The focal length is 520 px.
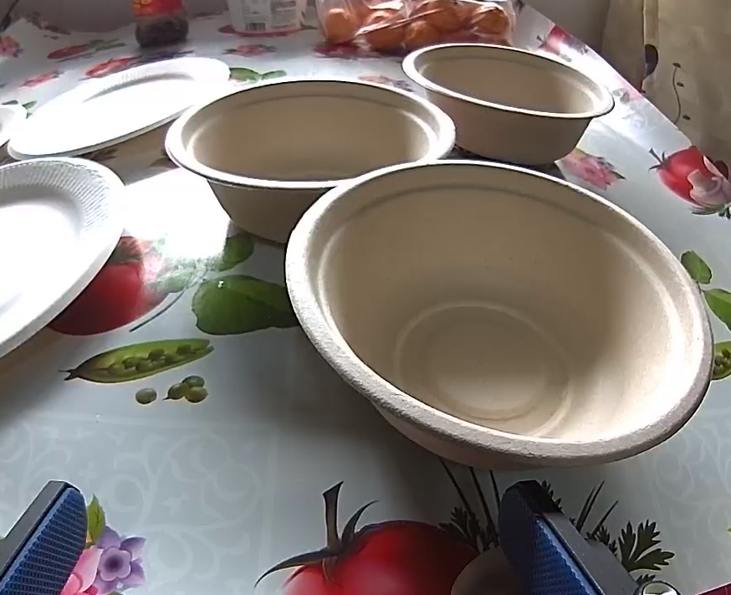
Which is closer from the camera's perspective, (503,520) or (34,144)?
(503,520)

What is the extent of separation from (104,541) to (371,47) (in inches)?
19.75

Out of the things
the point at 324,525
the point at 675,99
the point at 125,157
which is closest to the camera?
the point at 324,525

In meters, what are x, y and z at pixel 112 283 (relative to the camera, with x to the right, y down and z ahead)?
(-0.112, -0.008, 0.209)

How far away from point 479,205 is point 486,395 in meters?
0.07

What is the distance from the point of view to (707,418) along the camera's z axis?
0.17m

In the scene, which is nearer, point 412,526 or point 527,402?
point 412,526

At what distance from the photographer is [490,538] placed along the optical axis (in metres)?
0.14

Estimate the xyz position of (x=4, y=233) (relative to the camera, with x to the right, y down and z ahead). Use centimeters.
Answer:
(-19.3, -3.9, 22.7)

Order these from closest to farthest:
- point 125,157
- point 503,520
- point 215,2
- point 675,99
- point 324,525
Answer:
point 503,520
point 324,525
point 125,157
point 675,99
point 215,2

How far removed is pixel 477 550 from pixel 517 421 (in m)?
0.05

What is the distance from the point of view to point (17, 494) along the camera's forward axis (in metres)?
0.13

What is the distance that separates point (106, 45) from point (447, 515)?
2.288 ft

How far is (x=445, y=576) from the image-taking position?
0.412 feet

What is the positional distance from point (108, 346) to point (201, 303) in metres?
0.04

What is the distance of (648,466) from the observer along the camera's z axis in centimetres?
15.4

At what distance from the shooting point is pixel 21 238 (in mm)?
224

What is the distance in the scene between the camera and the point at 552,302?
0.613 ft

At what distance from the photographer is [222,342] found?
187 mm

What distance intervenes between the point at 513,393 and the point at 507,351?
1.8 cm

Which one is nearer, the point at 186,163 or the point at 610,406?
the point at 610,406

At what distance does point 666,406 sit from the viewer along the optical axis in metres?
0.11

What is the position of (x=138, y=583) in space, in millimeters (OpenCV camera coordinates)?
(-60, 79, 115)
